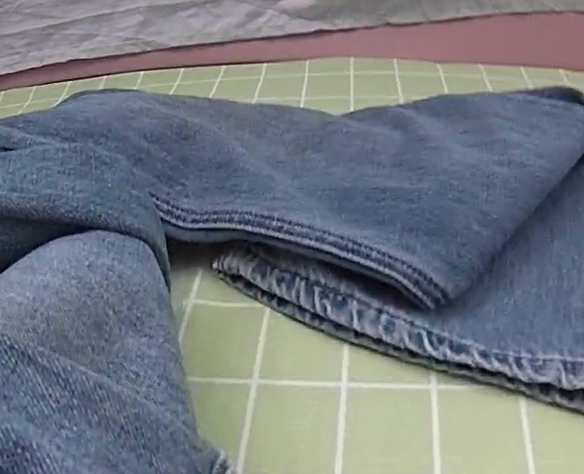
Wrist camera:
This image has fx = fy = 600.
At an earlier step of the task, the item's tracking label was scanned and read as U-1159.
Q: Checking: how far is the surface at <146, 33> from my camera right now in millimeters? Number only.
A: 553
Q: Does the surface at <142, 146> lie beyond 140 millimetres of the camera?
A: yes
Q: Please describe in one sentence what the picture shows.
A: The picture shows blue denim jeans lying folded over on a light green surface with a white grid pattern, with a pinkish-red area and pale grey fabric behind them.
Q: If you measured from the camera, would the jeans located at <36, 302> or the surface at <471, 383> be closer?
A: jeans located at <36, 302>
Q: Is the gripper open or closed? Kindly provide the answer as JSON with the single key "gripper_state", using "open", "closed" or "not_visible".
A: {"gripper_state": "not_visible"}
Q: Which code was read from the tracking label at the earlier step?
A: The tracking label was read as U-1159.
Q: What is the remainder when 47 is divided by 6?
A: The remainder is 5.
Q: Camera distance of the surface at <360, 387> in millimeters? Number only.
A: 250
